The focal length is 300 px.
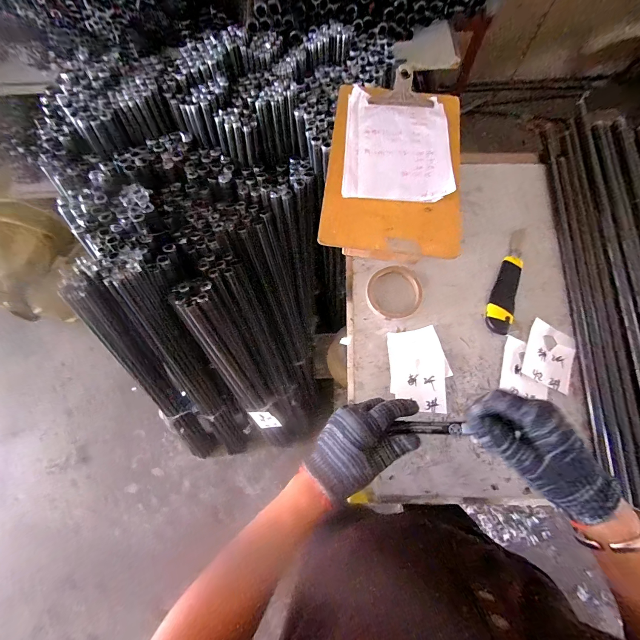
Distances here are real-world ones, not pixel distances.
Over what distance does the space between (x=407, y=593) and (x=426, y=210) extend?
0.500 meters

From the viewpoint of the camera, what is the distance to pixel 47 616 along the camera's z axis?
112.5 cm

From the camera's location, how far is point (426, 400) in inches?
18.35

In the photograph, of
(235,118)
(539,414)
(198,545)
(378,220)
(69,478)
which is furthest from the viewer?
(69,478)

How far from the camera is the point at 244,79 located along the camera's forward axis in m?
0.622

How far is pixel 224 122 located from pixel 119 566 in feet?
4.940

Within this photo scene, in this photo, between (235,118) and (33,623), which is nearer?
(235,118)

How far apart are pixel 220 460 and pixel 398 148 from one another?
48.20 inches

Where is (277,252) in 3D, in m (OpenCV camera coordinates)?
(-0.102, -0.162, 0.723)

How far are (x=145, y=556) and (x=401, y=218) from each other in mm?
1437

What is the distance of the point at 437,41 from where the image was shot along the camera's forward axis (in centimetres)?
67.5

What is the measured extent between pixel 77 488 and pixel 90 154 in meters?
1.279

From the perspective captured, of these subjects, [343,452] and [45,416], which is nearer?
[343,452]

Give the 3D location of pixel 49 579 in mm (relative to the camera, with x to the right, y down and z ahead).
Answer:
(-1017, 974, 1132)

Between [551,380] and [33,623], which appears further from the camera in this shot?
[33,623]

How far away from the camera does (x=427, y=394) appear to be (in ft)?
1.534

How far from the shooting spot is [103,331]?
604 mm

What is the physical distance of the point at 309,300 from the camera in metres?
0.906

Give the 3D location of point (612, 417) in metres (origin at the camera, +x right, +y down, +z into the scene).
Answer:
(0.432, 0.144, 0.446)

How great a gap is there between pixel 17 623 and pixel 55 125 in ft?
5.697

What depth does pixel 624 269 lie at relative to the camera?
0.489m

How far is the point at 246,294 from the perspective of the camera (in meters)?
0.686

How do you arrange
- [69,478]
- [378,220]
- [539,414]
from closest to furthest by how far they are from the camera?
[539,414] → [378,220] → [69,478]
